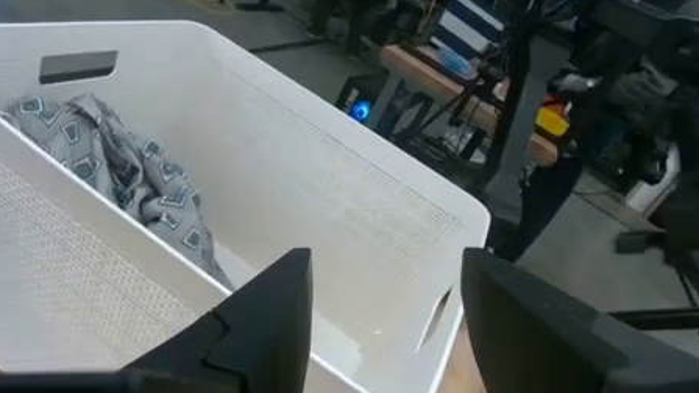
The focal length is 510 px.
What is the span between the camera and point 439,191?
496 mm

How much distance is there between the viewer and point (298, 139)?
0.534m

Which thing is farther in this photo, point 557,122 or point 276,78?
point 557,122

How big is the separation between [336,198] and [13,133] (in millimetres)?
318

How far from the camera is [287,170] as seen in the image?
1.798ft

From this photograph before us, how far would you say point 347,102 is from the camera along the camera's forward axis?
103.25 inches

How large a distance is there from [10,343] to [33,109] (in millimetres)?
172

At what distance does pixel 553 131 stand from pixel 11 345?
2039 mm

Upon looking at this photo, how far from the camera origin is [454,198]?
49.3 centimetres

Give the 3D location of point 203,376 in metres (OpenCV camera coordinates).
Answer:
(-0.016, 0.020, 0.057)

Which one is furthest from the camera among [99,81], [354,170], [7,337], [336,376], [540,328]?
[354,170]

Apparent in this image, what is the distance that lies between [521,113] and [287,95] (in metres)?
0.344

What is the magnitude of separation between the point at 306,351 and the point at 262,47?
382.9 centimetres

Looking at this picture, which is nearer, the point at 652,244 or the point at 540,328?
the point at 540,328

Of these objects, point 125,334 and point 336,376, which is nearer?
point 336,376

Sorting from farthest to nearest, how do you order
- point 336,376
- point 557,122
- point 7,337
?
point 557,122 > point 7,337 > point 336,376

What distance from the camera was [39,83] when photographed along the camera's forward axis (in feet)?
1.295

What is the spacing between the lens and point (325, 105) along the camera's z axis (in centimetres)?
51.6

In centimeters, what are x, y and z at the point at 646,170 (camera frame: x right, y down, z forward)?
(103.1, -9.0, 174.1)

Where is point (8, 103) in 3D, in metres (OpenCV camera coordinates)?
(-0.258, -0.070, 0.377)

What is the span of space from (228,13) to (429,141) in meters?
2.164

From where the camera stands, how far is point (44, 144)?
354 millimetres

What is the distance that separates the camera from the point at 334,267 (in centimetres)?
56.1
